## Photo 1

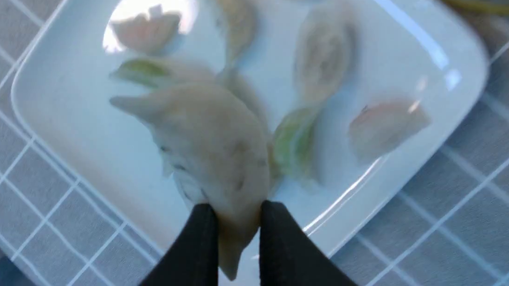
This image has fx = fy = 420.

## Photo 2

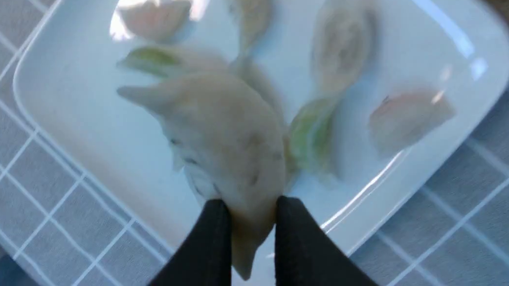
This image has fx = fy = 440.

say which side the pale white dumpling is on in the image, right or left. right
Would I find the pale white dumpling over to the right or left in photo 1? right
